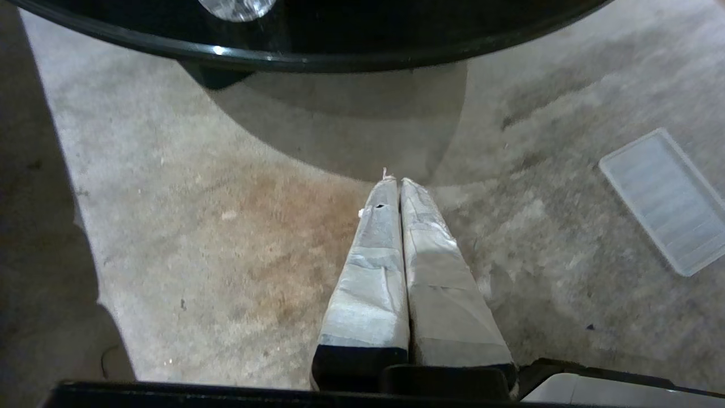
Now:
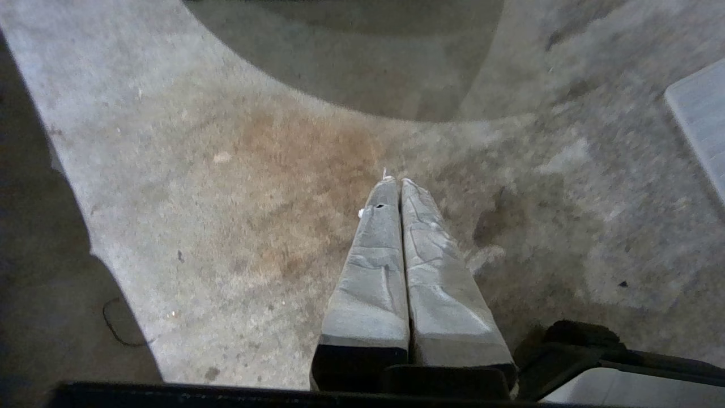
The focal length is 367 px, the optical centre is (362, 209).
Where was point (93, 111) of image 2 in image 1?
[119, 175]
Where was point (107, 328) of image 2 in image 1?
[102, 378]
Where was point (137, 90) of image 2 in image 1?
[160, 159]
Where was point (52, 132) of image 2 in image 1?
[79, 193]
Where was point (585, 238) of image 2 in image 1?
[551, 285]
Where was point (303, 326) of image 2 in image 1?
[296, 372]
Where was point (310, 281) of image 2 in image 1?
[304, 327]
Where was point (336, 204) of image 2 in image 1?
[329, 256]
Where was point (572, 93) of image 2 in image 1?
[526, 163]
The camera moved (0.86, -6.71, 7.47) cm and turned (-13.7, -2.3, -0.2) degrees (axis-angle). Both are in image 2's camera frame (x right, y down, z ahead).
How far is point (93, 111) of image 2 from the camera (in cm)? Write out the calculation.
Same point in image 1: (119, 175)
Lens distortion: small
Corrected for the turn = (119, 175) rotated by (13.7, 2.3, 0.2) degrees = (128, 84)
Disparity in x = 128 - 93 = 35 px
Pixels from centre = 128 - 362 = -234 px
Depth = (focal length × move right - pixels from centre × move ahead) / disparity = (367 × 0.86 - (-234) × 7.47) / 35 = (315.62 - (-1747.98)) / 35 = 2063.6 / 35 = 59.0 cm
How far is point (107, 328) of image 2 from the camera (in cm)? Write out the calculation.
Same point in image 1: (102, 378)
Lens distortion: small
Corrected for the turn = (102, 378) rotated by (13.7, 2.3, 0.2) degrees = (141, 277)
Disparity in y = 277 - 328 = -51 px
Pixels from centre = 277 - 209 = 68 px
Depth = (focal length × move down - pixels from centre × move ahead) / disparity = (367 × (-6.71) - 68 × 7.47) / (-51) = (-2462.57 - 507.96) / (-51) = -2970.53 / (-51) = 58.2 cm
